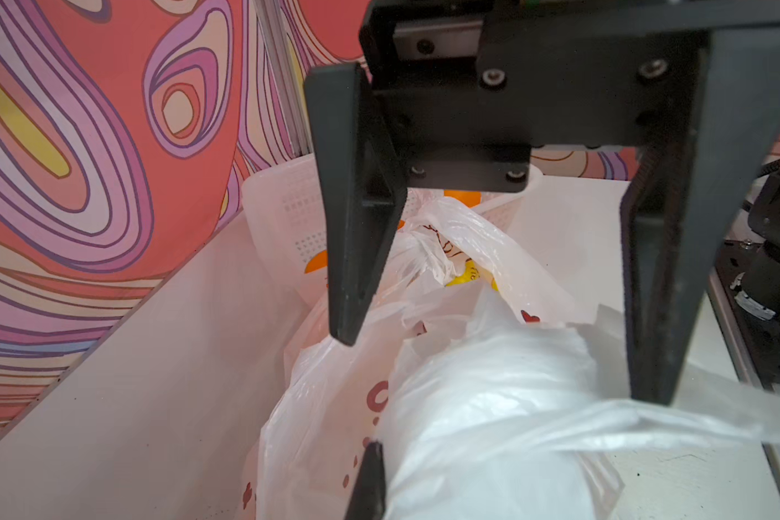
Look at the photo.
Looking at this frame, how far are the fingertips from the bunched twist @ (428, 257)?
0.216 m
